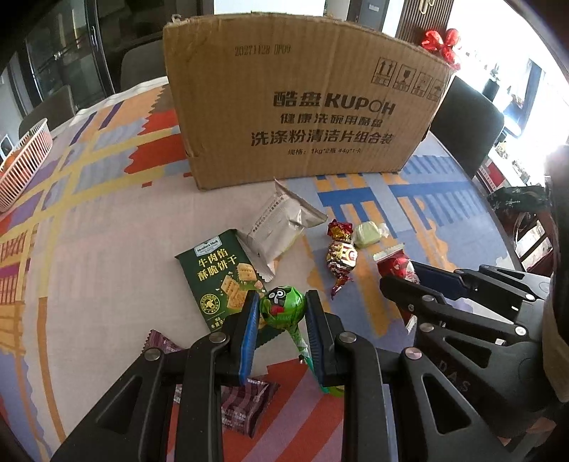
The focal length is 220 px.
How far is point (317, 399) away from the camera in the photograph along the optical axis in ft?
0.394

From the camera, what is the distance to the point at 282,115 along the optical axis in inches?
5.50

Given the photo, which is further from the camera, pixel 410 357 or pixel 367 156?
pixel 367 156

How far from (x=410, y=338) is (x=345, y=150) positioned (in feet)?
0.573

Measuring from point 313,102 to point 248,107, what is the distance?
0.046 metres

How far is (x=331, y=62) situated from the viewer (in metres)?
0.104

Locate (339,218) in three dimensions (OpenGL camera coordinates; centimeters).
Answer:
(5.2, 2.1, -19.2)

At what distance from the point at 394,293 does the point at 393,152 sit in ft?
0.490

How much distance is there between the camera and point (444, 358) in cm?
6.0

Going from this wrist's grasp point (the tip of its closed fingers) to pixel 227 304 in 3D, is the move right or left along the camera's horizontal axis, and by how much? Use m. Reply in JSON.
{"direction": "left", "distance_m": 0.035}

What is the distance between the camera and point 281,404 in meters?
0.117

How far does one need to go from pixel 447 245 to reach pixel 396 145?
0.397 feet

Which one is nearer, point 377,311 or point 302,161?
point 377,311

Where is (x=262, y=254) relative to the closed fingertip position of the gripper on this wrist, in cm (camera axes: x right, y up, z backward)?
(-1.3, 2.6, -2.0)

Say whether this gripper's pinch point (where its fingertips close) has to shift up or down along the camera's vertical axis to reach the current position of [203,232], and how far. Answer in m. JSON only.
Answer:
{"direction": "up", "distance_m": 0.042}

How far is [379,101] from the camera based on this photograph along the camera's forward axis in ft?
0.445

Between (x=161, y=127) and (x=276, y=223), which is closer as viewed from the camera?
(x=276, y=223)

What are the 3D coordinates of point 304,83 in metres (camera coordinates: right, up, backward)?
(0.015, 0.105, -0.117)

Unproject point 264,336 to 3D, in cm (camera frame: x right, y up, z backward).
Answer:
(-1.2, -6.4, -13.8)

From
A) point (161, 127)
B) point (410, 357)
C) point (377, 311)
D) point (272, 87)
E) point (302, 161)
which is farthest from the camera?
point (161, 127)

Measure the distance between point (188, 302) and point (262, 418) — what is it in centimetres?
9.9

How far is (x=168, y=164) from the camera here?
8.44 inches

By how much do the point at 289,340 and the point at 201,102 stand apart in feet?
0.561

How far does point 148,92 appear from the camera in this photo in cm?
33.7

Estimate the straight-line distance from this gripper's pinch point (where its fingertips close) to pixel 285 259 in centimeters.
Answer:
4.4

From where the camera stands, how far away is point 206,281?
5.64 inches

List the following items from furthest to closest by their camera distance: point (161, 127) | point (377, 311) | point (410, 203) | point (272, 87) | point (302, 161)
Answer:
point (161, 127) → point (410, 203) → point (302, 161) → point (377, 311) → point (272, 87)
